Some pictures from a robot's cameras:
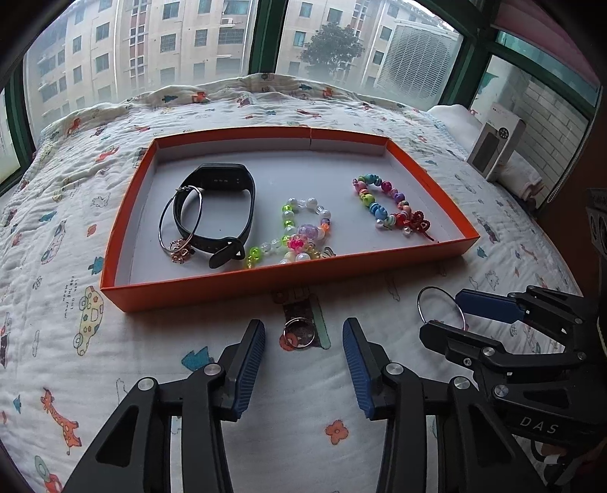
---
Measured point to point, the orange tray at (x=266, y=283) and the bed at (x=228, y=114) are 32.0 centimeters apart.
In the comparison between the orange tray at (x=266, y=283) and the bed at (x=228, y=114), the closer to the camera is the orange tray.
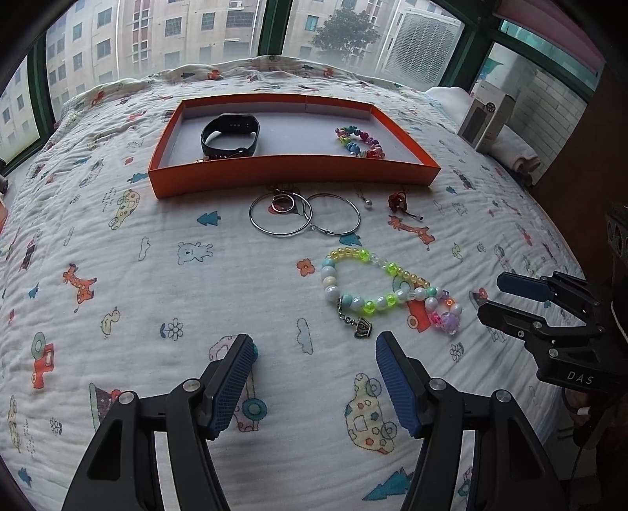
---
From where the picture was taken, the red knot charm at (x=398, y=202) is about 21.3 centimeters away.
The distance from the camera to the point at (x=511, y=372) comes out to 14.1 centimeters.
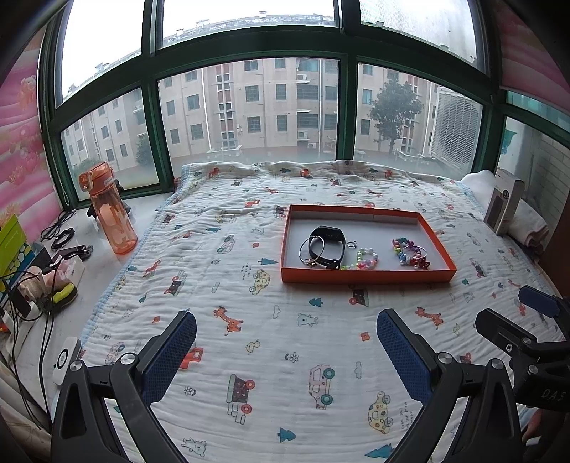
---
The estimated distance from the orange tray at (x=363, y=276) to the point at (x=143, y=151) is 79.0 centimeters.
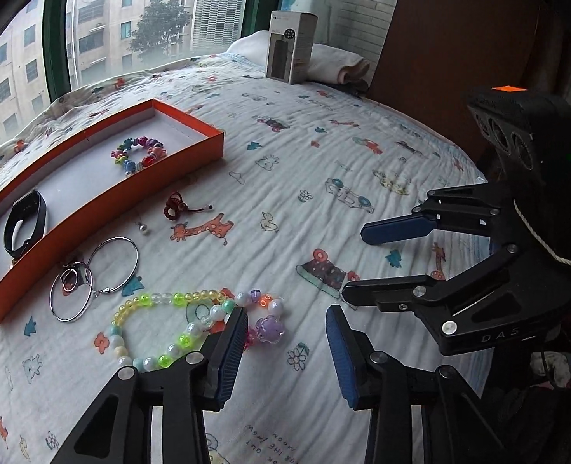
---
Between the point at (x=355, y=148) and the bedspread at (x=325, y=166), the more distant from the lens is the point at (x=355, y=148).
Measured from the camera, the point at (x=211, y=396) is 5.8 centimeters away.
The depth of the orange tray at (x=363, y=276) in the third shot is 30.7 centimeters.
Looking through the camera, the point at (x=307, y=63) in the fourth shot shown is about 45.4 centimeters away.
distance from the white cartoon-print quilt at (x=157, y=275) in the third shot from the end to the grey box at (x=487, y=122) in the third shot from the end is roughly 63.8 centimeters
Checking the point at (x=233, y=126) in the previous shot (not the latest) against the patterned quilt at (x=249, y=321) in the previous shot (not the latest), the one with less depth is the patterned quilt at (x=249, y=321) in the previous shot (not the latest).
